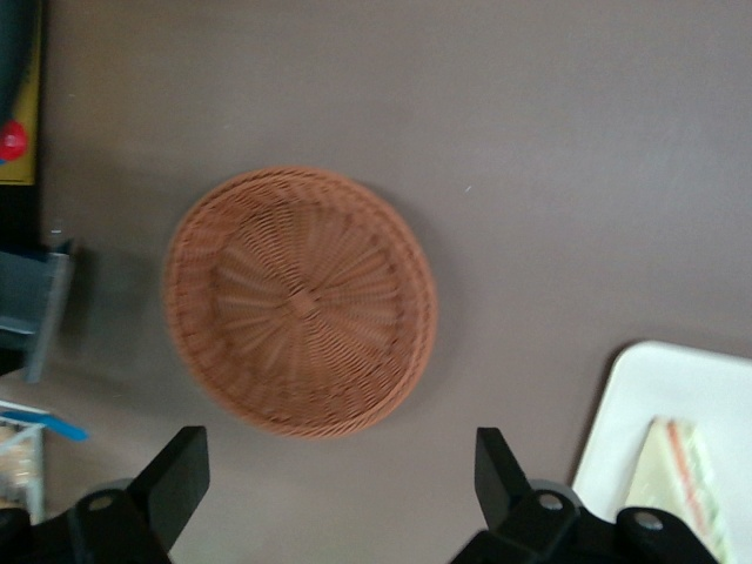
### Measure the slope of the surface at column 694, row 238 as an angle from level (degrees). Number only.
0

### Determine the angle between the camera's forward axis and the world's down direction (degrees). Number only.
16

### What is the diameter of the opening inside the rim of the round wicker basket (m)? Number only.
0.272

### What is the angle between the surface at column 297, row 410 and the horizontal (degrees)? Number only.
50

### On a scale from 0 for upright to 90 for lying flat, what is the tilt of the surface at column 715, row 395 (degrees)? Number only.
89

